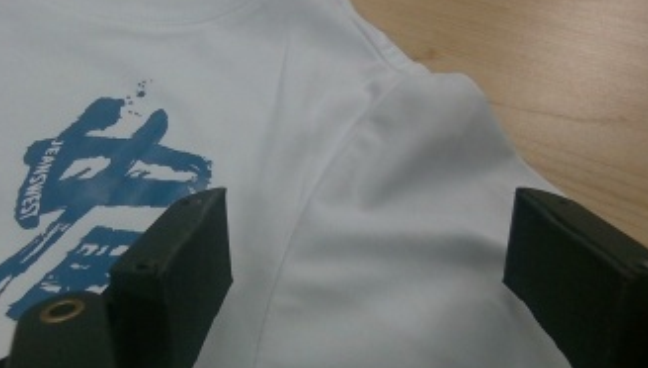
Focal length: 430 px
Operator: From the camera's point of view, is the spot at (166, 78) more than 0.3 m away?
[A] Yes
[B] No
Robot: B
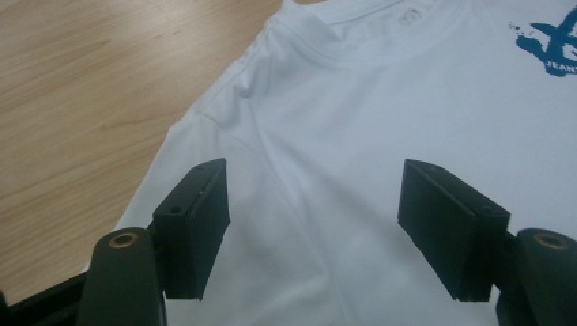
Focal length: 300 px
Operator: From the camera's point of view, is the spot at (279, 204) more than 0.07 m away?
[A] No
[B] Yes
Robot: B
